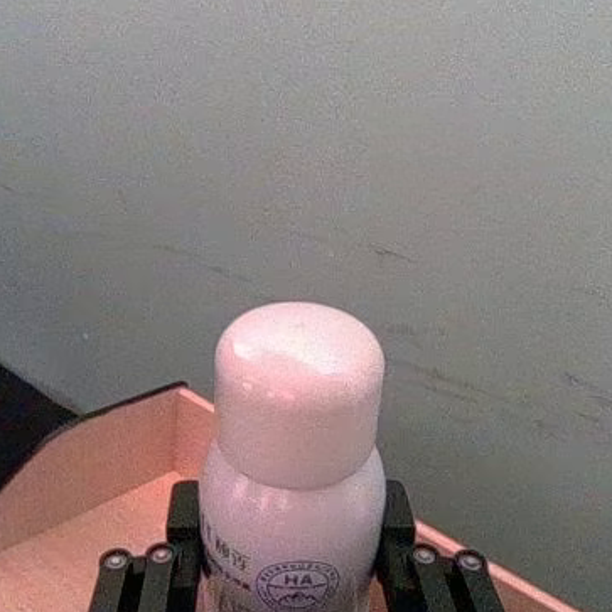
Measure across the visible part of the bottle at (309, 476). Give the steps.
True span ≈ 3.8 cm
Endpoints: (201, 476), (383, 476)
Span in pixels = 383 - 201 = 182 px
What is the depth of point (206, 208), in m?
0.445
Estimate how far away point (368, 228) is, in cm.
36.7
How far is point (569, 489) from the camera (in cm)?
32.4
